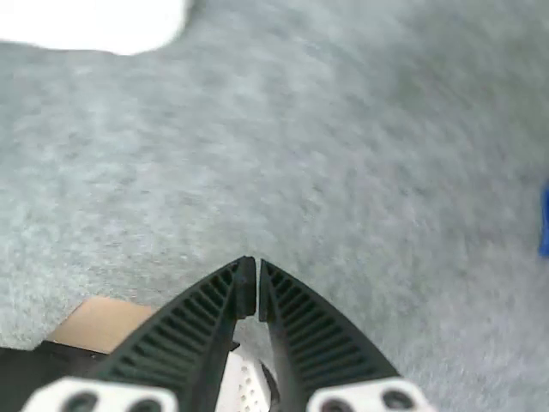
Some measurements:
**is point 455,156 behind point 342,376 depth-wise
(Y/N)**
Y

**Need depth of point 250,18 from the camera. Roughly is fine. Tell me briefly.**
The camera sees point 250,18 at a depth of 18 centimetres.

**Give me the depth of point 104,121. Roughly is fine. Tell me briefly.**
The range from the camera to point 104,121 is 20 centimetres.

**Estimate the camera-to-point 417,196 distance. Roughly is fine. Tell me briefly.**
The distance between the lens and point 417,196 is 21 centimetres.

